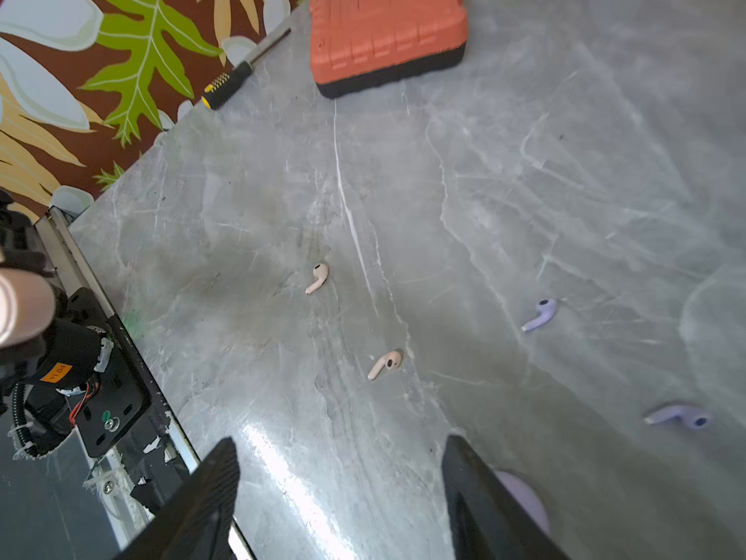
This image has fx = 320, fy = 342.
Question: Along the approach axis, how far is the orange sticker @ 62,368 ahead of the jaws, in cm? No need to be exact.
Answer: Projected onto the approach axis, the distance from the fingertips to the orange sticker @ 62,368 comes to 17 centimeters.

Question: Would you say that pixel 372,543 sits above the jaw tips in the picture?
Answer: No.

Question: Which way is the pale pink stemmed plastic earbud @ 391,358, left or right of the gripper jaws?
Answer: With respect to the fingers, the pale pink stemmed plastic earbud @ 391,358 is located on the right.

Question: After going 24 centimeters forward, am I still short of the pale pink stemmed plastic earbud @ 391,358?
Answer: no

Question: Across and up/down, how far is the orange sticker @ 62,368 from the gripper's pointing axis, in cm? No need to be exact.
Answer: In the gripper's frame, pointing the fingers straight at the orange sticker @ 62,368 calls for a shift of 27 centimeters to the left and 13 centimeters down.

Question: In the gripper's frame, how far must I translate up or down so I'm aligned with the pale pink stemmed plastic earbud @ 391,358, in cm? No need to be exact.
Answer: For the arm to point straight at the pale pink stemmed plastic earbud @ 391,358, its up/down shift in gripper coordinates is 9 centimeters down.

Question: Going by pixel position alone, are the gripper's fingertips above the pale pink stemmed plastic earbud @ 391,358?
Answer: No.

